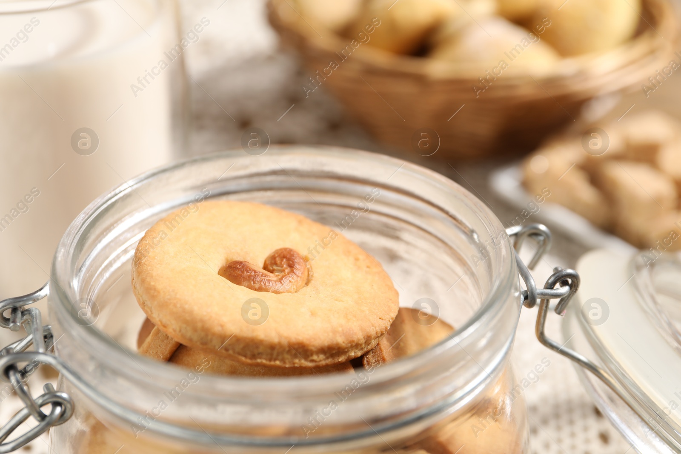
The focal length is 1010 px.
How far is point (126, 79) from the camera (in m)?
0.315
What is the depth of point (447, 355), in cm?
18.9
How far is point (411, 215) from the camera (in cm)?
24.7
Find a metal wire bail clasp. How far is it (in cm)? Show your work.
Pixel: (553, 281)
Edges: (520, 226), (563, 312)
Span in the image = sqrt((563 - 520)^2 + (312 - 226)^2) = 96 px
Actual span: about 2.2 cm
Distance = focal length * actual span / span in the image = 1010 * 2.2 / 96 = 23.1 cm
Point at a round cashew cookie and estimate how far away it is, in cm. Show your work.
Pixel: (261, 315)
Edges: (134, 258), (396, 313)
Span in the image = sqrt((396 - 134)^2 + (313 - 258)^2) = 268 px
Actual span: about 5.5 cm
Distance = focal length * actual span / span in the image = 1010 * 5.5 / 268 = 20.7 cm
